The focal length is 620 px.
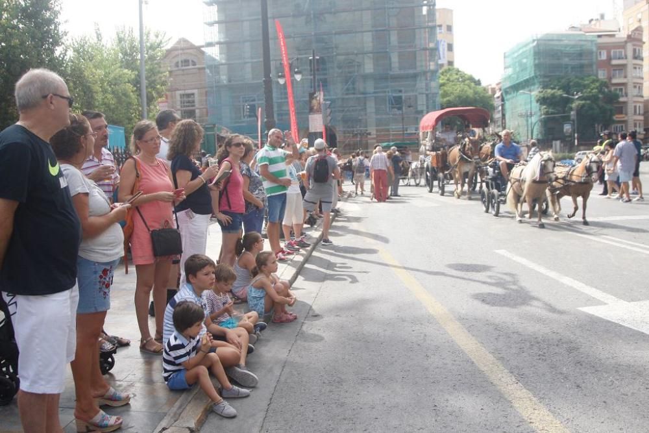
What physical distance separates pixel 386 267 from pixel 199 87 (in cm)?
6387

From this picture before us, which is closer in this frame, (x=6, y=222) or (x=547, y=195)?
(x=6, y=222)

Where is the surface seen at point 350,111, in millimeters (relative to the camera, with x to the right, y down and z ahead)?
(2451, -9805, 57375)

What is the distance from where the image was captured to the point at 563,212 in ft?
51.9

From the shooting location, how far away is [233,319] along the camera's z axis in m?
5.42

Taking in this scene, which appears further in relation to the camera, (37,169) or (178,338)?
(178,338)

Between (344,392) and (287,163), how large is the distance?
626 centimetres

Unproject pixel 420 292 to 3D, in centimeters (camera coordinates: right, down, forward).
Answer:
(117, 93, 754)

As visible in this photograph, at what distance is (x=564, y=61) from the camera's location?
79.7 meters

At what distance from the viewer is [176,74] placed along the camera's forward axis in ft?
230

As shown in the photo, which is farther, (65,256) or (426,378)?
(426,378)

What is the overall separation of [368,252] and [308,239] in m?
1.48

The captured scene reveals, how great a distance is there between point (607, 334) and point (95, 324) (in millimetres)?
4290

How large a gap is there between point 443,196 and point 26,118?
21.2 metres

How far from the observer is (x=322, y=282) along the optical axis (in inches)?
334

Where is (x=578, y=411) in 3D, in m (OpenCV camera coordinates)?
(1.61, 1.24, 3.90)

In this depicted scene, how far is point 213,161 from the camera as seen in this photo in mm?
9609

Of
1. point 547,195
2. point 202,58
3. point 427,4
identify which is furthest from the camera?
point 202,58

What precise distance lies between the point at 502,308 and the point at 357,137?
50.8 m

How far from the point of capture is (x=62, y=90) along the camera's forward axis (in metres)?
3.12

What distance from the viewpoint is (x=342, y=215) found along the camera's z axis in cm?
1788

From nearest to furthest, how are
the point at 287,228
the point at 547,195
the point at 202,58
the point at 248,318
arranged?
the point at 248,318
the point at 287,228
the point at 547,195
the point at 202,58

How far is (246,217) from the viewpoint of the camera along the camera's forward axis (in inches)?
319
